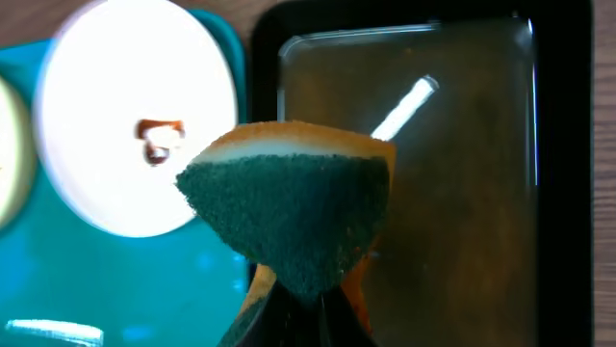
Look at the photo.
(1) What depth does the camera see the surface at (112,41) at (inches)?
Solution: Depth: 10.1 inches.
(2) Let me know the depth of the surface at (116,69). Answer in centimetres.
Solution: The surface at (116,69) sits about 26.5 centimetres away.
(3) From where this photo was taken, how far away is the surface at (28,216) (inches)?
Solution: About 11.9 inches.
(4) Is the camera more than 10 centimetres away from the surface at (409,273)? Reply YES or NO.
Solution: YES.
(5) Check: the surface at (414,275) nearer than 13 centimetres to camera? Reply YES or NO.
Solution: NO.
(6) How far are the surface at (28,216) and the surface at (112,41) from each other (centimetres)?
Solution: My estimate is 19.2 centimetres.
